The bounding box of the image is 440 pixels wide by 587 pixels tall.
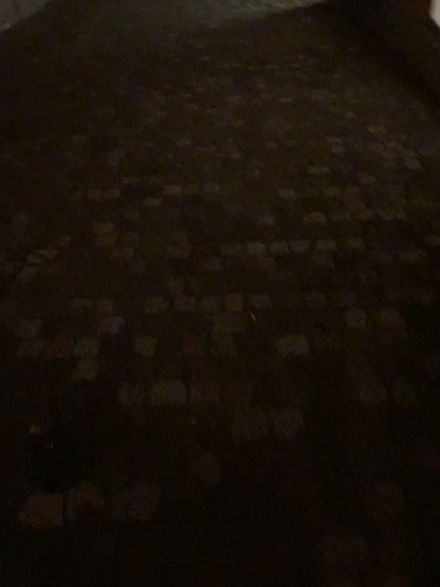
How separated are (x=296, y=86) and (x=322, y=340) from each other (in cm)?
235

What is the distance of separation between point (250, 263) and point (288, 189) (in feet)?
1.84

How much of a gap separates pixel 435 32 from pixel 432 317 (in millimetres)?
1956

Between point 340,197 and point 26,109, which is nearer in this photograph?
point 340,197

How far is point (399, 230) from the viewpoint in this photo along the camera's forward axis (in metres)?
2.06

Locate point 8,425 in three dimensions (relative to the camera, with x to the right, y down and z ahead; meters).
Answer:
(-0.58, 0.37, 1.50)

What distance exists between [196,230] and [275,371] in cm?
82

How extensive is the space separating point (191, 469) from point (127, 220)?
48.7 inches

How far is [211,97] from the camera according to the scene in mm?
3420

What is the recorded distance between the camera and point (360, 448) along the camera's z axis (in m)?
1.34

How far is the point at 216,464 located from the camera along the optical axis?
135cm

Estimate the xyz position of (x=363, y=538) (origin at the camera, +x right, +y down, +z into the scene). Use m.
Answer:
(0.31, 0.52, 1.17)

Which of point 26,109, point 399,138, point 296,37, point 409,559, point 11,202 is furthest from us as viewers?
point 296,37

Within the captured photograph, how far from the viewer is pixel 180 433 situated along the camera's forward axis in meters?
1.43

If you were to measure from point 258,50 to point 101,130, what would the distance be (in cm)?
182

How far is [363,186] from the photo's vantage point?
2.35m

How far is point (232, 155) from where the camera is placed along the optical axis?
271 centimetres

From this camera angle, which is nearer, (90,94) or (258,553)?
(258,553)

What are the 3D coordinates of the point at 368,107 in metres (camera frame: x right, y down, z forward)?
(0.86, -1.08, 3.12)

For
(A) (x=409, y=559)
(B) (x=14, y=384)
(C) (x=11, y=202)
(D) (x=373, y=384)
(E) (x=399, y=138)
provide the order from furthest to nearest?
(E) (x=399, y=138)
(C) (x=11, y=202)
(B) (x=14, y=384)
(D) (x=373, y=384)
(A) (x=409, y=559)

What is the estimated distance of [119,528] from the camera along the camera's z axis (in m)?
1.23

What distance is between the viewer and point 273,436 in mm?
1397

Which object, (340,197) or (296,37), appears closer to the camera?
(340,197)
